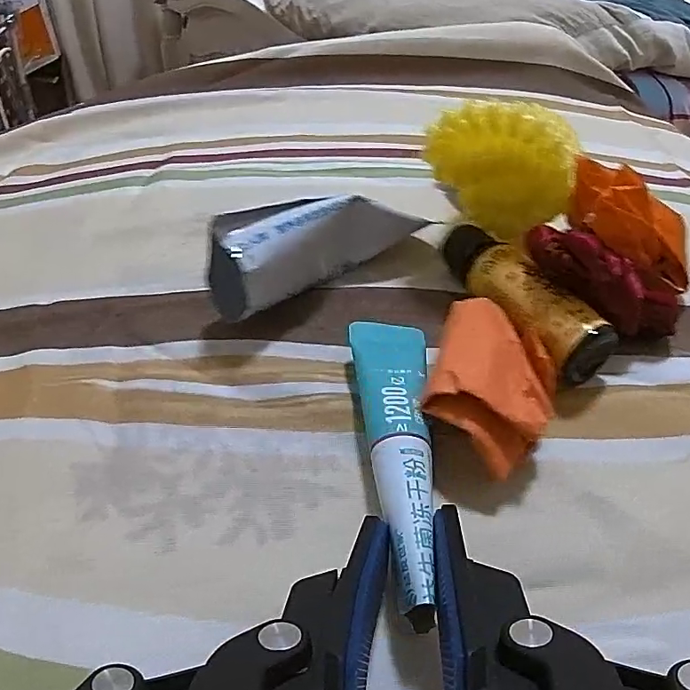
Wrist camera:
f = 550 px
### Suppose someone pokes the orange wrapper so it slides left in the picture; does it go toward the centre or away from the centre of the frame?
Toward the centre

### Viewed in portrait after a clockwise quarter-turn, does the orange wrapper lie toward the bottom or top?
Bottom

